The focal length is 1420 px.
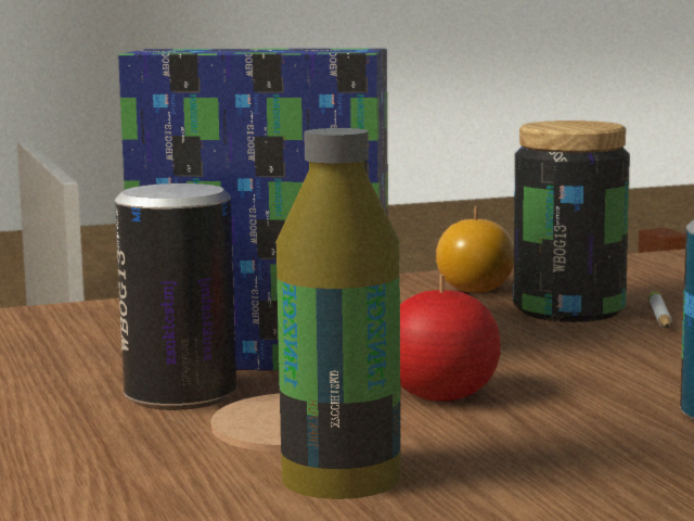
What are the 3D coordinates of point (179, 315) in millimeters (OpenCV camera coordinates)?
(-94, 31, 801)

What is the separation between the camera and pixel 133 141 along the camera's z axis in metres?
0.875

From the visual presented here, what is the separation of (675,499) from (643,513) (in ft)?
0.082

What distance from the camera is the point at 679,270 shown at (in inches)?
46.07

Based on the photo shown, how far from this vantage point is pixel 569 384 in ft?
2.799

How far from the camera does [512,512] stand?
25.72 inches

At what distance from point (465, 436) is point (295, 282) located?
0.157 m

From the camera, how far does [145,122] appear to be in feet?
2.858

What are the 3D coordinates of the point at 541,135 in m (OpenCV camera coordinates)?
(0.135, -0.087, 0.986)

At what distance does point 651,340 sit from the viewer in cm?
95.2

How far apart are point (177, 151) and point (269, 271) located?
9.3 centimetres

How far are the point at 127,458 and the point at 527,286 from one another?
1.234 feet

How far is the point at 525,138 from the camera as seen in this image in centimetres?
100.0

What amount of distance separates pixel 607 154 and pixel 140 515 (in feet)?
1.532

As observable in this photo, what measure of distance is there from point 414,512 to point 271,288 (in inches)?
10.19

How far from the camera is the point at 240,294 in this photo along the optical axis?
0.885 m

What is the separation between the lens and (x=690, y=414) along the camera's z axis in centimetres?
77.3

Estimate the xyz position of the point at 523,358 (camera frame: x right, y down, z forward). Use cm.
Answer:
(11.3, 6.3, 91.2)
